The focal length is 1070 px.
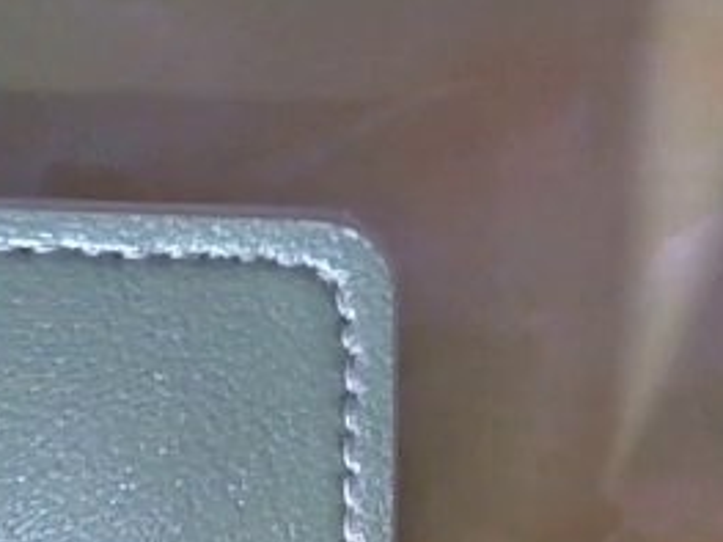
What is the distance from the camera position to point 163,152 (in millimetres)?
86

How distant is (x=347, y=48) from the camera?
0.083 metres

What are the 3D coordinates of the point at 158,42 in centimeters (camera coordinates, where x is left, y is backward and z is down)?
(1.5, -8.5, -1.7)

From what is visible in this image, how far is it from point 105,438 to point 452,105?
1.43 inches

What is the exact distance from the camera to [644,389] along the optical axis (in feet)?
0.279

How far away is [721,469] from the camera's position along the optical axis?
0.281ft

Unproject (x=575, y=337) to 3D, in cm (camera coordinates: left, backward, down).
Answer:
(-1.7, -8.5, 0.5)

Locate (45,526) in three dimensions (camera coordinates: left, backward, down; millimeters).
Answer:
(24, -86, 20)

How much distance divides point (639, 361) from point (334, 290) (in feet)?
0.082

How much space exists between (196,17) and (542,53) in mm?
26

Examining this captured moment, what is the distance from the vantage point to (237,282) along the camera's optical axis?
8.2 centimetres

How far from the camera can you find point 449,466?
89 mm

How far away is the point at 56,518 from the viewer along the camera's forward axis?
0.086 meters

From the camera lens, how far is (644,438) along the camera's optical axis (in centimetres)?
8.6

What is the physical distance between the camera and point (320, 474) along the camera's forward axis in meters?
0.085
